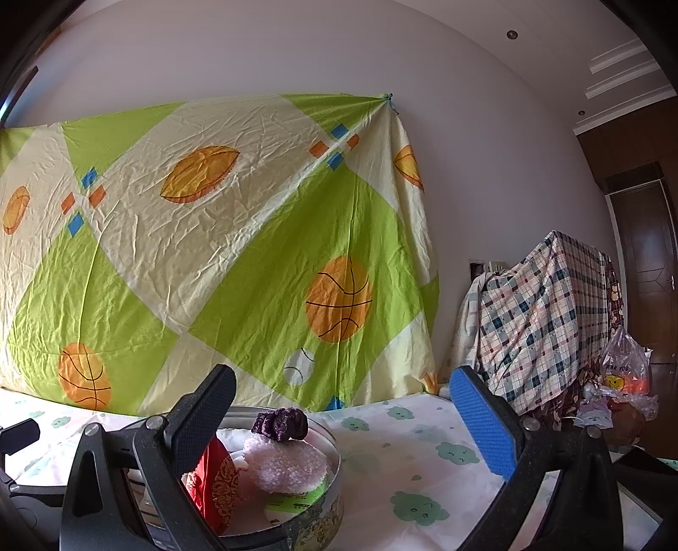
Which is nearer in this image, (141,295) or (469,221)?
(141,295)

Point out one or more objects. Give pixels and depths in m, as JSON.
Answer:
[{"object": "green-labelled packet", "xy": [297, 502], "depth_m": 0.171}]

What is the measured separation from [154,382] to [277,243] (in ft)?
1.161

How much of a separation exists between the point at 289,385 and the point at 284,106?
594 mm

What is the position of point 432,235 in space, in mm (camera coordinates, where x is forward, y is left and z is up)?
(602, -221, 138)

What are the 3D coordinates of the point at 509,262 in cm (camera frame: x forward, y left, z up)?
(72.6, -54.9, 9.8)

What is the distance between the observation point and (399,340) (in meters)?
0.513

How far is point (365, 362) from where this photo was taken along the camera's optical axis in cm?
50.7

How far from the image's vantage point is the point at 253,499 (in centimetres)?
16.9

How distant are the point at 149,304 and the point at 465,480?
1.727 ft

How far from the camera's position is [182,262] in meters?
0.384

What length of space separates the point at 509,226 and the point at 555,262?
276 millimetres

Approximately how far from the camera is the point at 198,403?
76 mm

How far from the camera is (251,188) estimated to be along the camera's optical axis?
17.20 inches

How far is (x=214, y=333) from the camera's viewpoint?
417 millimetres

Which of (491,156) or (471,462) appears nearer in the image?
(471,462)

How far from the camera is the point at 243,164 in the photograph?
0.431 meters

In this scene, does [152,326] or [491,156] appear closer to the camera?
[152,326]
